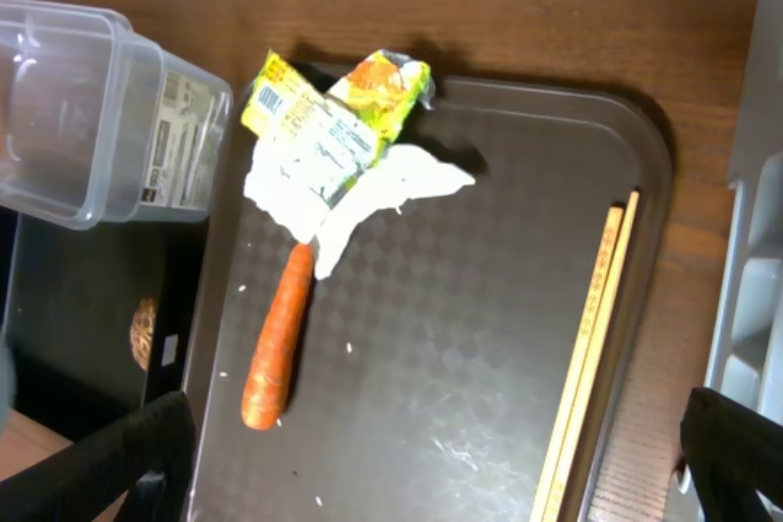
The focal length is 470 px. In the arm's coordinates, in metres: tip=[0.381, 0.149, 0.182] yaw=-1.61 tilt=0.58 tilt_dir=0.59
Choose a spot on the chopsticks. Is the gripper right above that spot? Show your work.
Chopsticks: pixel (586, 355)
Spot straight below the gripper: (562, 330)
Offset right in the image ≈ 0.013 m
Offset up in the image ≈ -0.014 m
Image right, in the arm's axes = (cos(yaw), sin(yaw)) = (cos(-1.61), sin(-1.61)) = (-0.039, -0.999)
Image up, in the arm's axes = (-sin(yaw), cos(yaw)) = (0.999, -0.039)
Move = offset right × image right + offset up × image up = 0.013 × (-0.039, -0.999) + (-0.014) × (0.999, -0.039) = (-0.014, -0.012) m
Goal = tip + move = (0.381, 0.149) + (-0.014, -0.012) = (0.367, 0.137) m
Length of the move = √((-0.014)² + (-0.012)²) = 0.018 m
Lined up (within 0.02 m)? 0.018 < 0.02, so yes
